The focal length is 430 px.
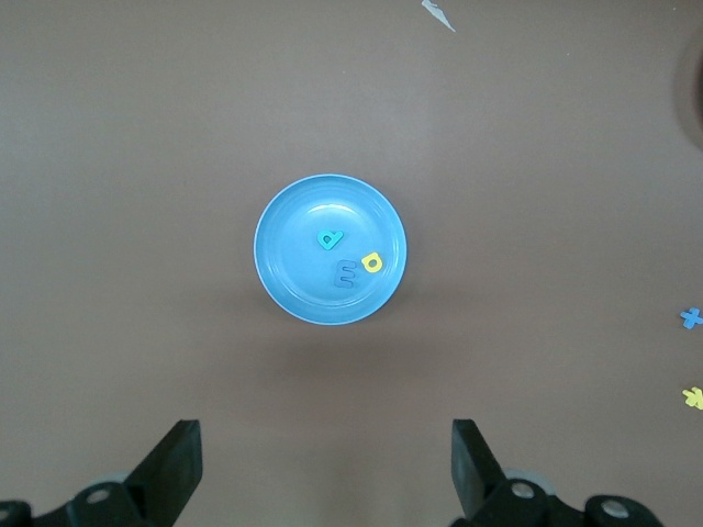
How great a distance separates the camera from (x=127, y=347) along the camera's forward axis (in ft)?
1.96

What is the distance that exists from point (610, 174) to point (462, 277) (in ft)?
0.78

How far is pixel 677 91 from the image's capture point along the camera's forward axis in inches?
21.43

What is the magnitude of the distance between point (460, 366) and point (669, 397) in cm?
31.2

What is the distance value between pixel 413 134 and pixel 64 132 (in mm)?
455

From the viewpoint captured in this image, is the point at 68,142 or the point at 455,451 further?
the point at 68,142

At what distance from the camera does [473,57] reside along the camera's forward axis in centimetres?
53.7

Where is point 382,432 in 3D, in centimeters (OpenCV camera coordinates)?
(4.1, 24.0, 62.1)

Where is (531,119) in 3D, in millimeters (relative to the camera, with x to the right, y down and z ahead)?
(229, -194, 550)

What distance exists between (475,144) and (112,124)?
1.549 ft

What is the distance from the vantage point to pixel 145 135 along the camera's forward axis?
1.806 feet

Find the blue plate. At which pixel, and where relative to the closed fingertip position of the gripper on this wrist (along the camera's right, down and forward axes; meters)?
(288, 269), offset (-0.079, -0.061, 0.409)

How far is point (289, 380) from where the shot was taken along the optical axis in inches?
23.90

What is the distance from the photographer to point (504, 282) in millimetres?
585

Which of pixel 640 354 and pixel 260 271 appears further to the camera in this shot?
pixel 640 354

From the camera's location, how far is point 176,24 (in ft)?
1.73

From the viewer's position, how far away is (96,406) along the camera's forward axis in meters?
0.61

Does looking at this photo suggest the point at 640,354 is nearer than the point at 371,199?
No
